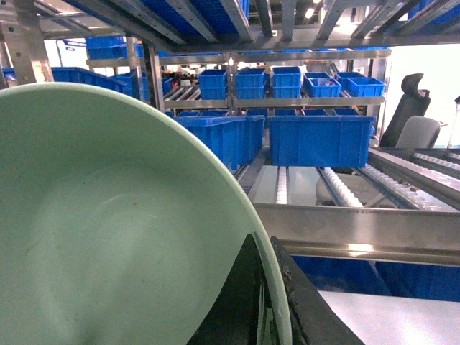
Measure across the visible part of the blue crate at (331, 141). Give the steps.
Physical size: about 33.1 cm
Edges: (269, 141), (369, 141)
Size in pixels = 369 - 269 = 100 px
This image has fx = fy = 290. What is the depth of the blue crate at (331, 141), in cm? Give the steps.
Depth = focal length * physical size / size in pixels = 290 * 33.1 / 100 = 96.0 cm
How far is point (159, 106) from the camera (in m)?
1.281
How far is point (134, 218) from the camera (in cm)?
11.6
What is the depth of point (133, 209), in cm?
11.6
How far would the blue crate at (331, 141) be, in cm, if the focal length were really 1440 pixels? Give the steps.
Depth = focal length * physical size / size in pixels = 1440 * 33.1 / 100 = 476.6 cm
